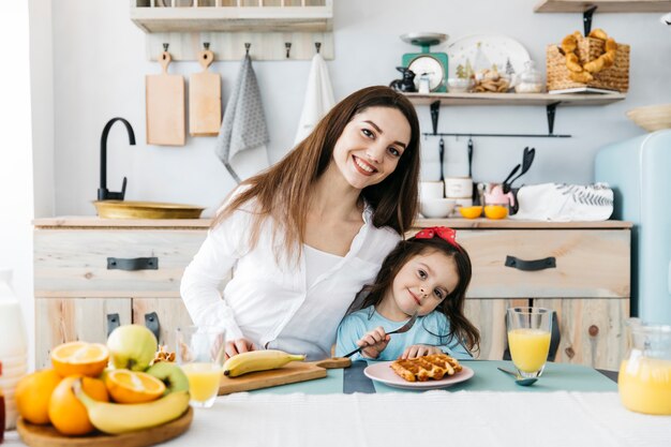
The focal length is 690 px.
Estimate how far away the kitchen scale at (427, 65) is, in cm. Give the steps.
Edges: (430, 32), (430, 92)
Real size ≈ 27.1 cm
Size in the image = 92 - 32 = 60 px
Depth = focal length × real size / size in the image = 690 × 27.1 / 60 = 311.6 cm
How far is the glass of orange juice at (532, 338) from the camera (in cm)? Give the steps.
Edges: (529, 306), (529, 377)
Real size ≈ 12.9 cm
Size in the image = 377 - 306 = 71 px
Depth = focal length × real size / size in the image = 690 × 12.9 / 71 = 125.4 cm
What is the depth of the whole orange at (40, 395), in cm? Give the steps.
Edges: (38, 370), (38, 424)
Real size ≈ 7.2 cm
Size in the image = 424 - 370 = 54 px
Depth = focal length × real size / size in the image = 690 × 7.2 / 54 = 92.0 cm
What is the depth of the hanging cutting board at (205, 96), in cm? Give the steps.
Edges: (205, 44), (205, 136)
Real size ≈ 41.7 cm
Size in the image = 136 - 44 = 92 px
Depth = focal length × real size / size in the image = 690 × 41.7 / 92 = 312.8 cm
